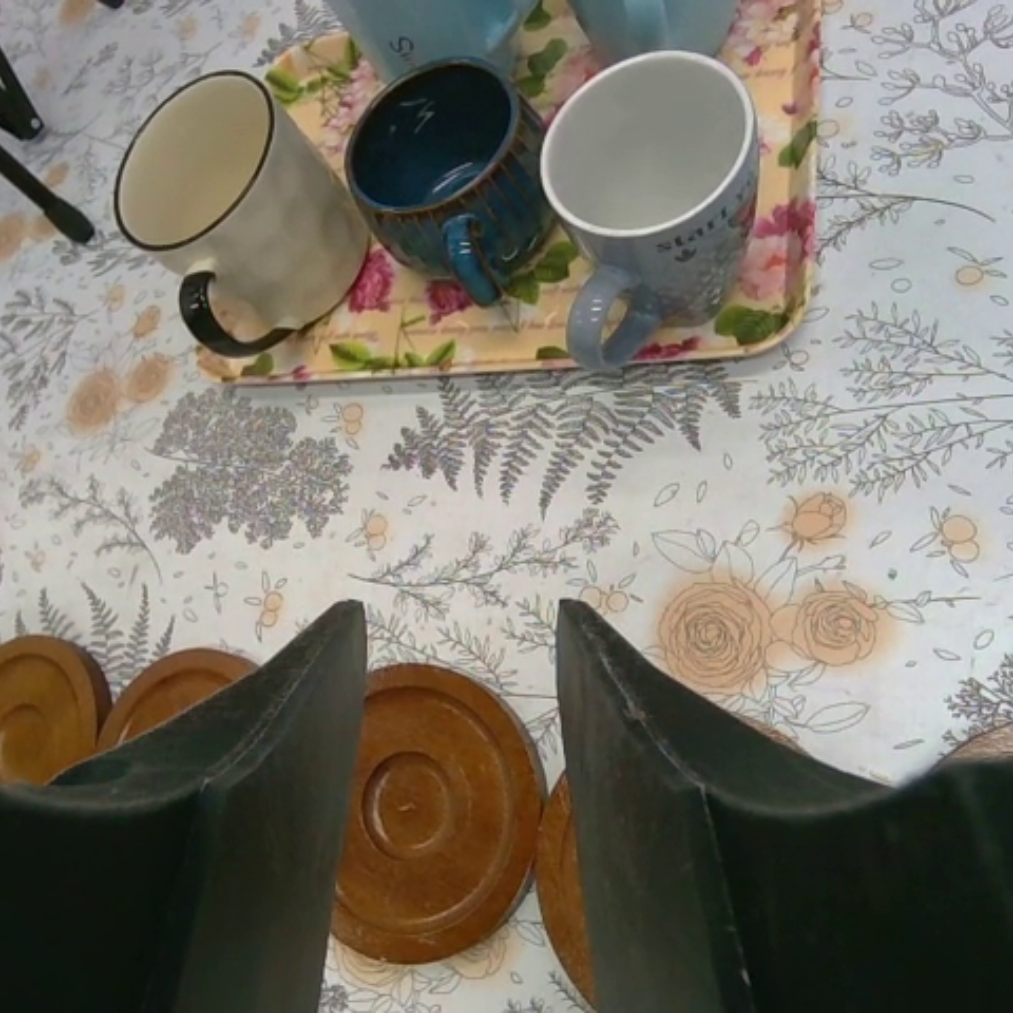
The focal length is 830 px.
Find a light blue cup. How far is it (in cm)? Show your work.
Pixel: (608, 32)
Edge pixels: (585, 31), (729, 31)
Span in pixels = 729 - 585 = 144 px
Real span ≈ 6.3 cm
Distance = focal length · real span / span in pixels = 830 · 6.3 / 144 = 36.3 cm
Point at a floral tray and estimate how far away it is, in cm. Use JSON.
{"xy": [404, 326], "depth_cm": 39.4}
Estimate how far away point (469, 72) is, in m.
0.342
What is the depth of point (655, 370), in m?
0.340
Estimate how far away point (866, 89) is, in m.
0.339
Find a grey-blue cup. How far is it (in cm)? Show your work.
Pixel: (651, 148)
Edge pixels: (635, 58), (675, 323)
Span in pixels = √((675 - 635)² + (323 - 58)²) = 268 px
Real span ≈ 9.2 cm
Distance = focal length · real span / span in pixels = 830 · 9.2 / 268 = 28.5 cm
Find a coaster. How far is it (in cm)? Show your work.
Pixel: (446, 800)
Edge pixels: (421, 962), (465, 678)
Span in pixels = √((465 - 421)² + (962 - 678)²) = 287 px
Real span ≈ 10.4 cm
Distance = focal length · real span / span in pixels = 830 · 10.4 / 287 = 30.1 cm
